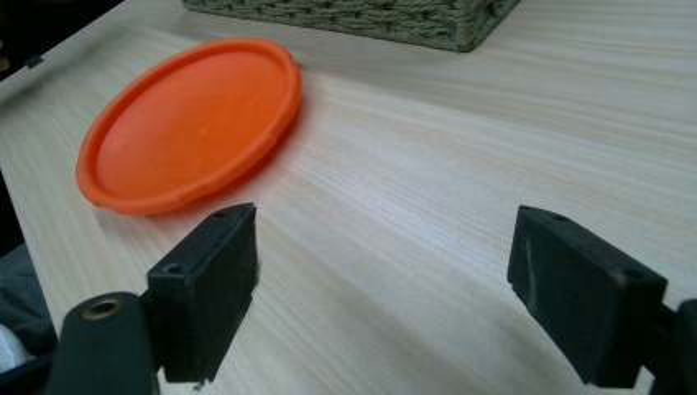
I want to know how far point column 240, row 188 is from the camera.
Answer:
19.6 cm or so.
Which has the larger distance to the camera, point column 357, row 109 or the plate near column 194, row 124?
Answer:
The plate near column 194, row 124 is deeper.
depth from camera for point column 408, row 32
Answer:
Close to 21.8 cm.
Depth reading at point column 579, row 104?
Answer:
Depth: 15.4 cm.
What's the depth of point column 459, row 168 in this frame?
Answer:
It's 15.5 cm away.
